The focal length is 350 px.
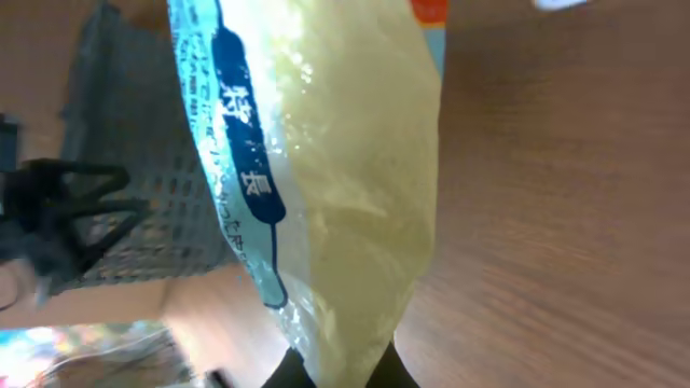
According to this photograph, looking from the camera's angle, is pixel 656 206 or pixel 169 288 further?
pixel 169 288

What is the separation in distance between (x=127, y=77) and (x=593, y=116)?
20.91 inches

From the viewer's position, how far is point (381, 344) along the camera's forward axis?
0.231ft

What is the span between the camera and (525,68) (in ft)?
1.055

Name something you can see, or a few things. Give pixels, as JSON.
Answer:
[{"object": "bag", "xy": [335, 184]}]

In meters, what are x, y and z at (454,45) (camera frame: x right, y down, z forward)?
(0.123, -0.161, 0.381)

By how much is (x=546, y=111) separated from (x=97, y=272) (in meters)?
0.580

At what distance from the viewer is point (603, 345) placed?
248 millimetres

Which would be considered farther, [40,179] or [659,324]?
[40,179]

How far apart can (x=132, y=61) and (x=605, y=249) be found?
565mm

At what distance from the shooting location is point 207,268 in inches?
24.00

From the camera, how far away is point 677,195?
234mm

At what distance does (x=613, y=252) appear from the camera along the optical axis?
253mm

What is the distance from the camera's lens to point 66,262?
293 millimetres

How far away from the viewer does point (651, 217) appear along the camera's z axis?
24.1cm

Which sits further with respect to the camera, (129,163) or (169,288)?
(169,288)

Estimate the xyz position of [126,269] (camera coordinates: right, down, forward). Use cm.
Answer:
(-31.8, 11.4, 51.2)

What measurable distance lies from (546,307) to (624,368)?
58 mm
